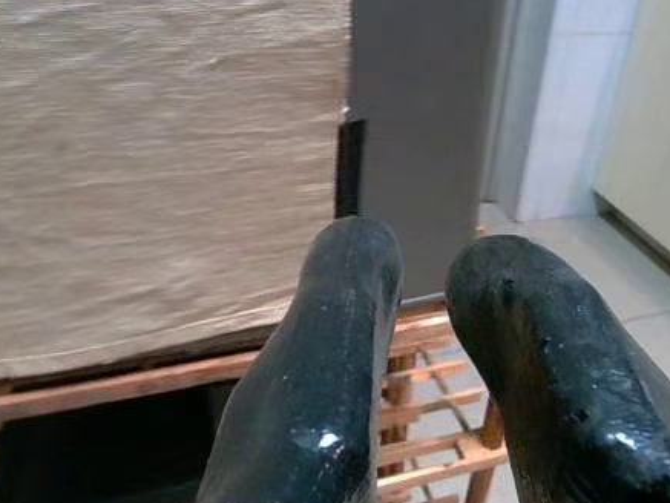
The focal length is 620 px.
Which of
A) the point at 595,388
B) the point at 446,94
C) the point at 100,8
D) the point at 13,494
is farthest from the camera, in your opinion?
the point at 13,494

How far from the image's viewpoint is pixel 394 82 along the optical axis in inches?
13.60

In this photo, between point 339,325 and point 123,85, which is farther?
point 123,85

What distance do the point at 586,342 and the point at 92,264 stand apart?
0.341 meters

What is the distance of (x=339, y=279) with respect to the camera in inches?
2.99

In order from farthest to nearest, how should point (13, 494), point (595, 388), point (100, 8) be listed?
point (13, 494) > point (100, 8) > point (595, 388)

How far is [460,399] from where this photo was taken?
64.3 cm

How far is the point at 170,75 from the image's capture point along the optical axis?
1.033ft

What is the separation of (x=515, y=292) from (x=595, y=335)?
14 millimetres

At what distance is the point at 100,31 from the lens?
297 millimetres

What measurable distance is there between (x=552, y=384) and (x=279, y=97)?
0.292 metres

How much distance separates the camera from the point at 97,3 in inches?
11.43

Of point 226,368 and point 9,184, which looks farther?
point 226,368

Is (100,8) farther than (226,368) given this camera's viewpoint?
No

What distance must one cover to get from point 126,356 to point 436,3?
0.929 feet

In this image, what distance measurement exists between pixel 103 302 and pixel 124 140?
0.343 ft

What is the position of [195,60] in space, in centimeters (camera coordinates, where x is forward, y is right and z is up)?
(31.4, -7.1, 9.7)

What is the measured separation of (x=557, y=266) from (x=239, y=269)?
319 millimetres

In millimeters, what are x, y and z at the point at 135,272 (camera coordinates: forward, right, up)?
(371, -116, -12)

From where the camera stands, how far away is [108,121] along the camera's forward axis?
1.054 feet

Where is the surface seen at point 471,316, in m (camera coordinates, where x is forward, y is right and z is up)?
(0.092, 0.021, -0.010)

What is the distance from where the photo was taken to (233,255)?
0.380 metres

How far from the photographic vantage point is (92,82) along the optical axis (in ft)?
1.015
